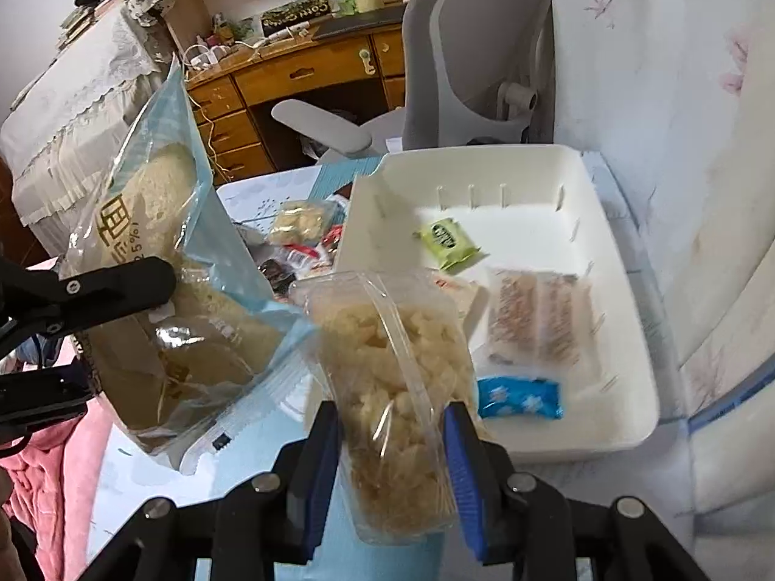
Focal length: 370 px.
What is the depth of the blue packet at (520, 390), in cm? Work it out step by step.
Actual span ≈ 3.1 cm
Endpoints: (520, 376), (520, 414)
Span in the image = 414 - 376 = 38 px
Depth = focal length × actual span / span in the image = 370 × 3.1 / 38 = 30.2 cm
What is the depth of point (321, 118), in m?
0.582
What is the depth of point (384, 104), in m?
1.112
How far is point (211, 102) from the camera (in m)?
1.067
